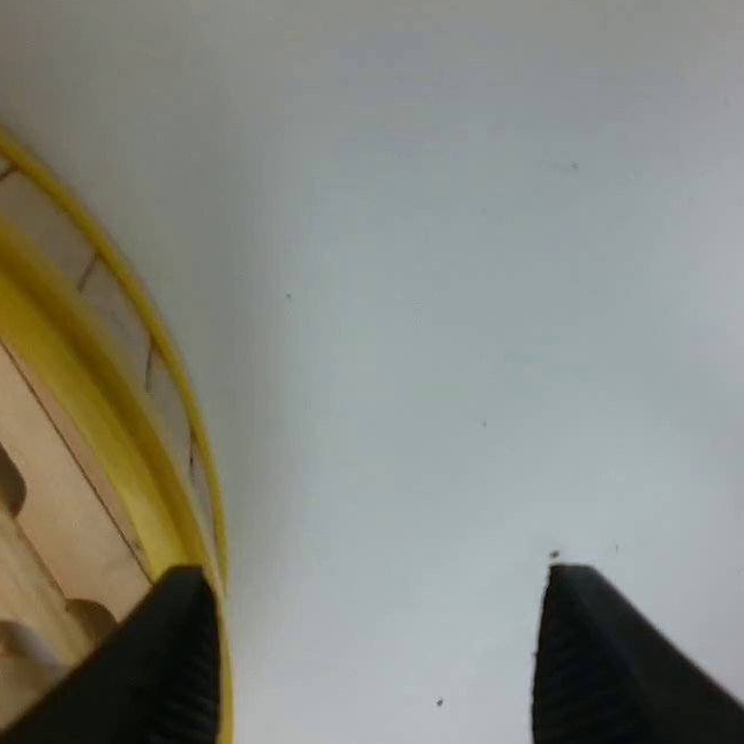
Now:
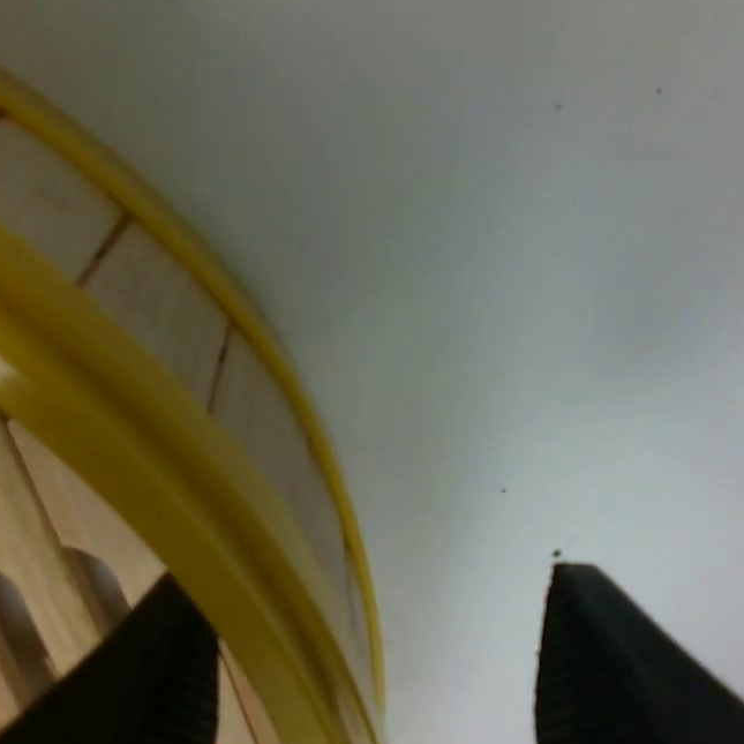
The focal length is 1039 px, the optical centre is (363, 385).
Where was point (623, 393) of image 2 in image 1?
[355, 226]
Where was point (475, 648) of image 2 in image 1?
[289, 460]
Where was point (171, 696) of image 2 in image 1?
on the gripper
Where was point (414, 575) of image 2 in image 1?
[223, 404]
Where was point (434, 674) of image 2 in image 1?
[260, 487]
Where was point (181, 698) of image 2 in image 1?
on the gripper
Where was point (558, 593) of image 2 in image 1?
on the gripper
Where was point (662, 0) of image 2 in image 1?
out of view
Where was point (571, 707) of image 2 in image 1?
on the gripper
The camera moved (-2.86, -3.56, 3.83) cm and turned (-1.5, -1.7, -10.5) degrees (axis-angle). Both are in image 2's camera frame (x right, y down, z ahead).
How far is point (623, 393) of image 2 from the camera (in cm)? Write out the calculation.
Same point in image 1: (355, 226)
Lens distortion: small
Corrected for the turn = (355, 226) rotated by (1.5, 1.7, 10.5) degrees = (417, 202)
Parallax in x = 417 - 623 = -206 px
Pixels from centre = 417 - 363 = 54 px
Depth = (focal length × move right - pixels from centre × move ahead) / parallax = (1039 × (-2.86) - 54 × 3.83) / (-206) = (-2971.54 - 206.82) / (-206) = -3178.36 / (-206) = 15.4 cm
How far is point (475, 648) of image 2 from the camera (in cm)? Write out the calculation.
Same point in image 1: (289, 460)
Lens distortion: small
Corrected for the turn = (289, 460) rotated by (1.5, 1.7, 10.5) degrees = (310, 421)
Parallax in y = 421 - 648 = -227 px
Pixels from centre = 421 - 385 = 36 px
Depth = (focal length × move down - pixels from centre × move ahead) / parallax = (1039 × (-3.56) - 36 × 3.83) / (-227) = (-3698.84 - 137.88) / (-227) = -3836.72 / (-227) = 16.9 cm
